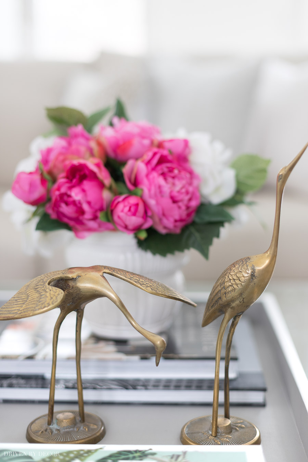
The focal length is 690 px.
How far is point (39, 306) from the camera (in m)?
0.74
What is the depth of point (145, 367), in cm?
98.4
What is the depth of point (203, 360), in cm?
98.0
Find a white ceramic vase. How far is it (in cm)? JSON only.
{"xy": [128, 292], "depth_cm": 105.2}
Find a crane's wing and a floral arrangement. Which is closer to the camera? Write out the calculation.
Crane's wing: pixel (146, 284), depth ≈ 78.7 cm
Floral arrangement: pixel (132, 181), depth ≈ 99.1 cm
Comparison: 78.7 < 99.1
Answer: crane's wing
